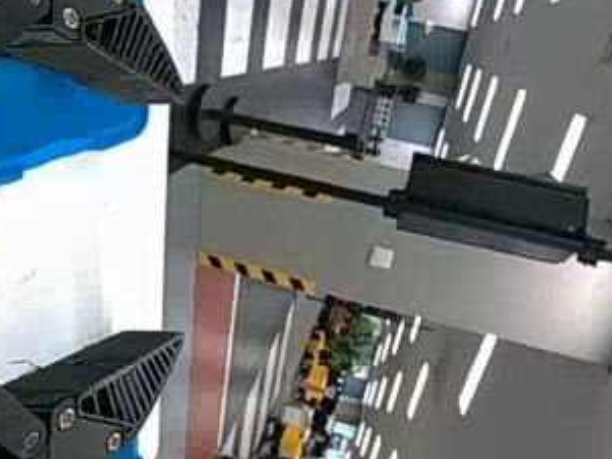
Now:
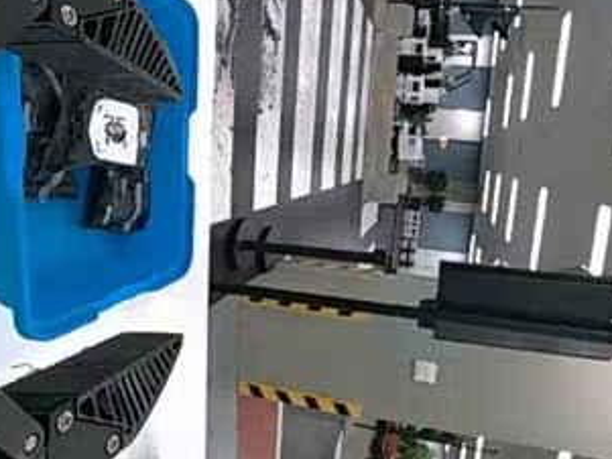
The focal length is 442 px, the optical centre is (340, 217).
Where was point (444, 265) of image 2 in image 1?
[417, 156]
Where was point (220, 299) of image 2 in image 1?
[181, 167]
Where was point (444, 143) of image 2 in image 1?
[429, 28]
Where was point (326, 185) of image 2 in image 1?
[301, 59]
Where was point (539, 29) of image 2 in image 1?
out of view
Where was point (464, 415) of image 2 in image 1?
[412, 299]
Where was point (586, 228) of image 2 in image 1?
[556, 136]
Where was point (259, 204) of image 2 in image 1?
[227, 70]
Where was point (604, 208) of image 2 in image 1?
[579, 117]
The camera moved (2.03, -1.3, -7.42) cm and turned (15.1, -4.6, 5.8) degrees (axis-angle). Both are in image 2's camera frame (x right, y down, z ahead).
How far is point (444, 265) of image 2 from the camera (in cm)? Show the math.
In image 1: (417, 156)
Lens distortion: small
Without the rotation = (417, 156) rotated by (-15.1, 4.6, -5.8) degrees = (453, 264)
Shift in x = 453 − 444 = 9 px, too small to triangulate
Estimated depth ≈ 185.2 cm
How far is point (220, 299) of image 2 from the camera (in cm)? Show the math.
In image 1: (181, 167)
Lens distortion: small
Without the rotation = (181, 167) rotated by (-15.1, 4.6, -5.8) degrees = (221, 298)
Shift in x = 221 − 220 = 1 px, too small to triangulate
Estimated depth ≈ 247.8 cm
